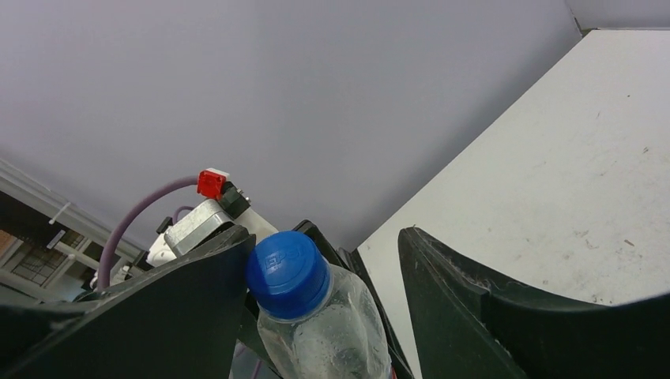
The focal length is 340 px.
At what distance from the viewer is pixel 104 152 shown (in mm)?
666

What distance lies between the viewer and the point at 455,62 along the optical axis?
2.412 feet

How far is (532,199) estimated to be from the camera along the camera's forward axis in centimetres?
57.2

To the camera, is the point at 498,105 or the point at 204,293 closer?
the point at 204,293

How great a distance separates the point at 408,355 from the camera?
0.552 meters

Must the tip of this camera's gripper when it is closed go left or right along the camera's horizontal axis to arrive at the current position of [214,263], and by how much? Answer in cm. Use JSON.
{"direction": "left", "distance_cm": 3.2}

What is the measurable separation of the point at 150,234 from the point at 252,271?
0.729m

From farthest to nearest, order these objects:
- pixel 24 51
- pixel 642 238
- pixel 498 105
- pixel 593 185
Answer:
1. pixel 498 105
2. pixel 24 51
3. pixel 593 185
4. pixel 642 238

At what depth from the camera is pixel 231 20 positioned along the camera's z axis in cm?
61.8

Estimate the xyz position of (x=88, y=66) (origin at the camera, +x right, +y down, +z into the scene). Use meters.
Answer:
(-0.432, -0.217, 0.599)

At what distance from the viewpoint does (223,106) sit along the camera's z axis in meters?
0.677

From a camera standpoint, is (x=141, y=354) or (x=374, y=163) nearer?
(x=141, y=354)

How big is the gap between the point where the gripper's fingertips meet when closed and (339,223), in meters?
0.700

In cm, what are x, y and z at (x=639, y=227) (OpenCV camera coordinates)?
(39.2, 4.9, 43.2)

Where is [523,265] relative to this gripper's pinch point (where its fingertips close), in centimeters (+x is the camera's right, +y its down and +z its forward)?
(28.9, 9.7, 36.1)

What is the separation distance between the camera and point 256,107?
692mm

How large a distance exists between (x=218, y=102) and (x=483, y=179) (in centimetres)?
54.5

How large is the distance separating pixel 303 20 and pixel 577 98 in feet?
1.759

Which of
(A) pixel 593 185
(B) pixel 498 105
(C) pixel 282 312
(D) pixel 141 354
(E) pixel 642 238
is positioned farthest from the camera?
(B) pixel 498 105

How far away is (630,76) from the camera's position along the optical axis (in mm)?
582

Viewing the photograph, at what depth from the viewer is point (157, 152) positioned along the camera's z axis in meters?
0.688

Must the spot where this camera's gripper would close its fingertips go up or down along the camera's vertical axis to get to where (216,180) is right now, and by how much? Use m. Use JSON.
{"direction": "up", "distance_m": 0.024}

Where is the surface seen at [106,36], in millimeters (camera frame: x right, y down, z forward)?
(-391, -264, 586)

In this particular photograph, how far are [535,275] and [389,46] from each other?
49.4 centimetres

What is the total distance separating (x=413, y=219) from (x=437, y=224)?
0.075 m

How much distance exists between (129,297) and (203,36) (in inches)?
25.79
